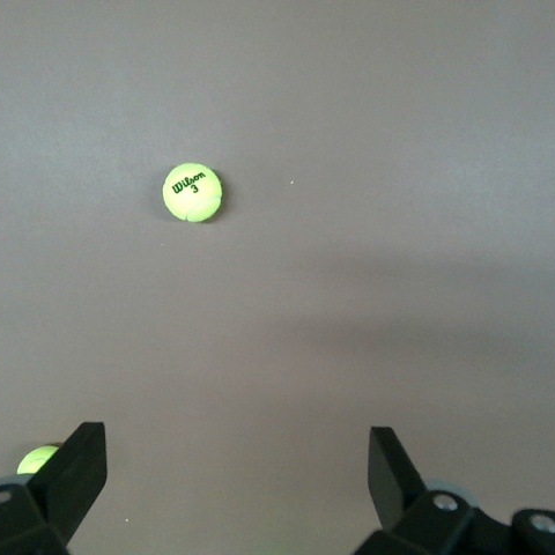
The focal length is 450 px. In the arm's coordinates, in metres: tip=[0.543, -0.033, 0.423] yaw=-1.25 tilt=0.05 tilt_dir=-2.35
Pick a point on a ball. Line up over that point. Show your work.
Ball: at (191, 190)
Spot straight below the gripper: (250, 286)
Offset right in the picture ≈ -0.064 m
Offset up in the picture ≈ 0.121 m
Picture right, in the arm's axes = (cos(yaw), sin(yaw)) = (cos(-1.25), sin(-1.25)) = (0.315, -0.949)
Picture up, in the arm's axes = (-sin(yaw), cos(yaw)) = (0.949, 0.315)
Move = offset right × picture right + offset up × picture up = -0.064 × (0.315, -0.949) + 0.121 × (0.949, 0.315) = (0.095, 0.099) m
New position = tip + move = (0.543, -0.033) + (0.095, 0.099) = (0.638, 0.066) m
Distance to move = √(0.095² + 0.099²) = 0.137 m
Lined up to begin with (within 0.02 m)? 0.137 ≥ 0.02, so no
